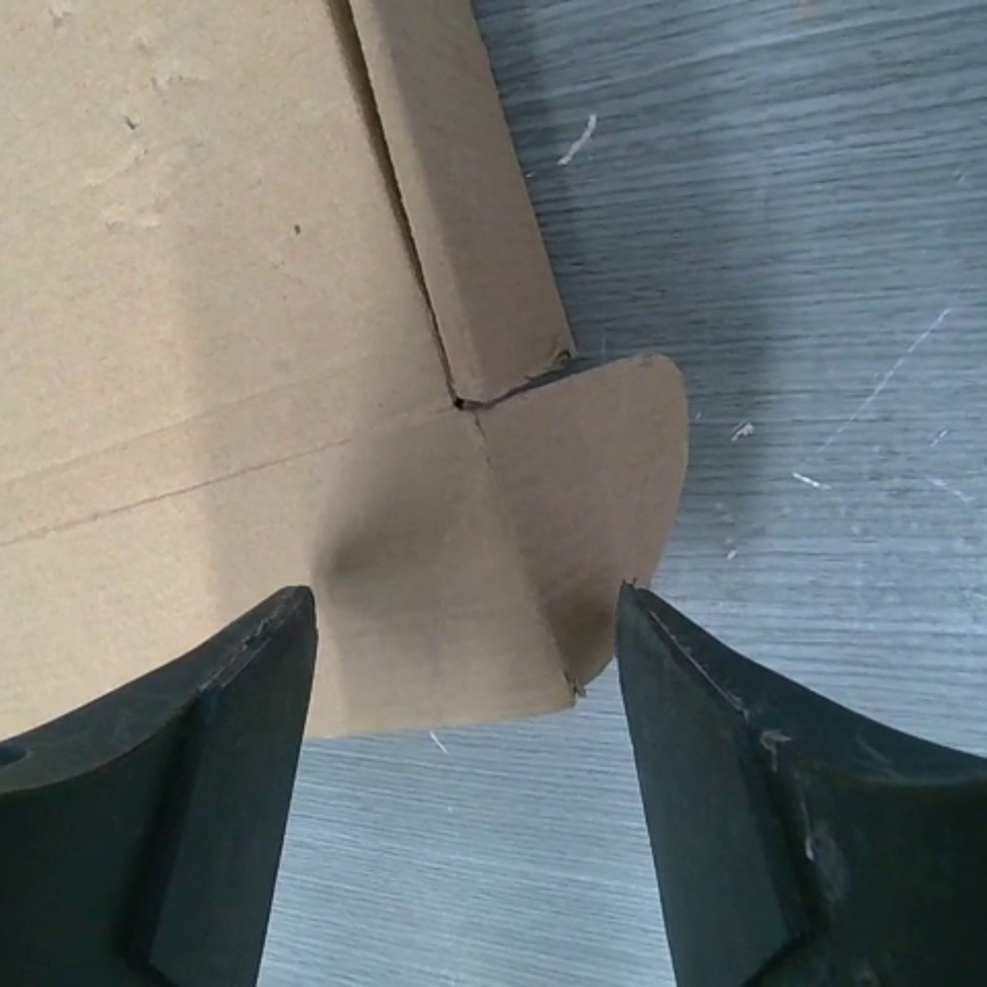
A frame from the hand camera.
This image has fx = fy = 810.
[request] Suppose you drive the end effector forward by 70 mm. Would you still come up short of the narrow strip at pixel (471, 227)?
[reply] No.
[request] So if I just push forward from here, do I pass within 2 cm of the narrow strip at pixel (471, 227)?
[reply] No.
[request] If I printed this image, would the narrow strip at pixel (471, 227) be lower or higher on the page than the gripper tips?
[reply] Higher.
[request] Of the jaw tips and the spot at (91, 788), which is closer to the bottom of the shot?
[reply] The spot at (91, 788).
